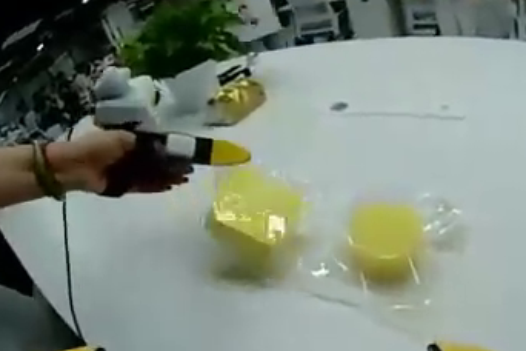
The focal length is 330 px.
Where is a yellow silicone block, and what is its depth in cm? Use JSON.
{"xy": [388, 237], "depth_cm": 29.9}
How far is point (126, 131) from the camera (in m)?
0.331
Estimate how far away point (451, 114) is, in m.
0.493
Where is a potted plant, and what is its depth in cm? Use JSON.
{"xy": [186, 36], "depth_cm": 76.2}
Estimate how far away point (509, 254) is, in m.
0.265
